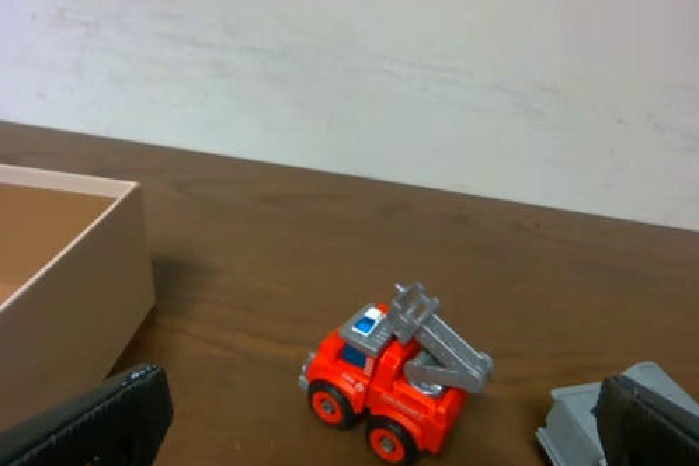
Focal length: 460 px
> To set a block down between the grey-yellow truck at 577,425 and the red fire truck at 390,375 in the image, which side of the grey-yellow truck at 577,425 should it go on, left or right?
Left
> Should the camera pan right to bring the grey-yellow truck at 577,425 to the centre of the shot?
Yes
